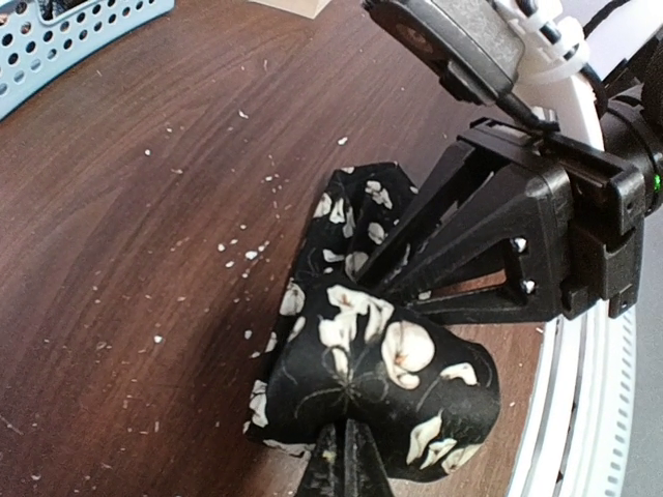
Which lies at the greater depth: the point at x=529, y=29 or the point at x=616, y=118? When the point at x=529, y=29 and the point at x=616, y=118 are compared by camera distance, the farther is the point at x=616, y=118.
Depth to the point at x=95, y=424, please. The point at x=95, y=424 is at a depth of 112 millimetres.
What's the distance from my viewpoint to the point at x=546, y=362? Looking through the camera, the point at x=546, y=362 is about 197 millimetres away.
